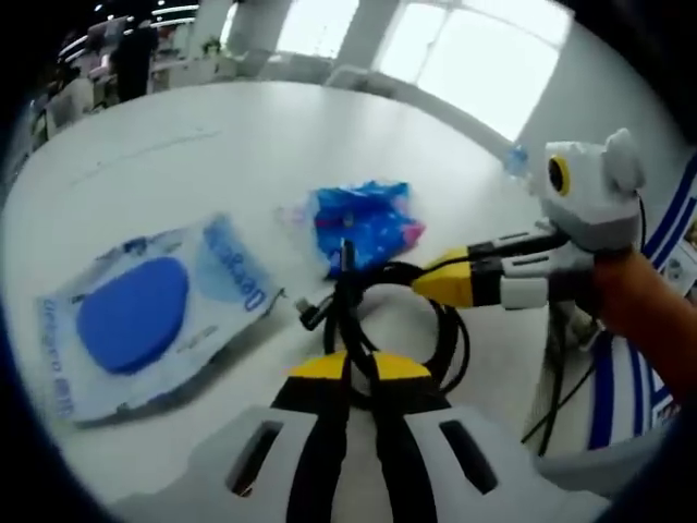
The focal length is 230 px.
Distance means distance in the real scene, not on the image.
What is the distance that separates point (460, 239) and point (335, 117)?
1.487 ft

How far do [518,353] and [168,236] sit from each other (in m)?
0.357

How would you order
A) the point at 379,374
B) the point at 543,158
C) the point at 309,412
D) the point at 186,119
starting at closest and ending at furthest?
the point at 309,412 → the point at 379,374 → the point at 186,119 → the point at 543,158

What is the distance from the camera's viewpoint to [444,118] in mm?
1842

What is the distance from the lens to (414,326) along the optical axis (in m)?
0.179

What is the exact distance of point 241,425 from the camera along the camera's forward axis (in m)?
0.050

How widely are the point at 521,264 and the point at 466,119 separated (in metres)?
2.229

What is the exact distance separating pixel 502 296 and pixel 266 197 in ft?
0.751

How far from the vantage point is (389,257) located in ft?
0.729

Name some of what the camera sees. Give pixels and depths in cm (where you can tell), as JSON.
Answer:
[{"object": "black cable", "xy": [408, 316]}, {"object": "white table", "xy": [163, 143]}, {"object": "crumpled blue pouch", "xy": [365, 223], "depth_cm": 22.4}, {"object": "flat wipes pack", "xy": [154, 316]}]

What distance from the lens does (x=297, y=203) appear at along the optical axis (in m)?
0.234

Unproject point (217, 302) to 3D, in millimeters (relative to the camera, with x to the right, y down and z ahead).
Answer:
(-90, 30, 126)

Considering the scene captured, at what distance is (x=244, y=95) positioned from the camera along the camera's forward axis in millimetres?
498

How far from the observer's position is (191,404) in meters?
0.086

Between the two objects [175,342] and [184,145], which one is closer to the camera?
[175,342]

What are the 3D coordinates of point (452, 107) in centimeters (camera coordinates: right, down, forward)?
(90.2, -141.8, 174.0)

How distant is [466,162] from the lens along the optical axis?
26.65 inches

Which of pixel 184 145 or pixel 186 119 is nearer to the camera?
pixel 184 145
